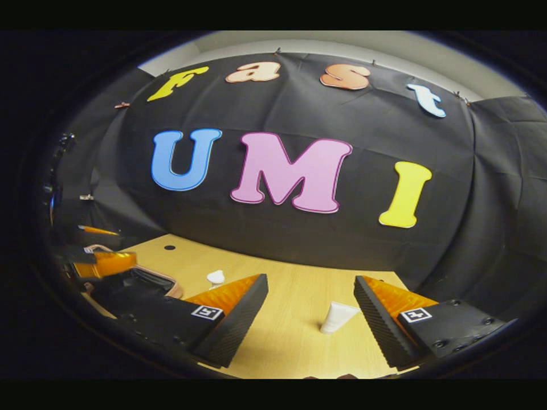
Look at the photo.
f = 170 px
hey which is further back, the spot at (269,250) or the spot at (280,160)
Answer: spot at (269,250)
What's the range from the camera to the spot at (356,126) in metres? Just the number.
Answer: 0.476
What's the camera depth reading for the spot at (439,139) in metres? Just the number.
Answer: 0.388
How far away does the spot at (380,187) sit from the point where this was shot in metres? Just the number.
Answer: 0.509
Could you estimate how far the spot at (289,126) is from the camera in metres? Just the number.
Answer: 0.521
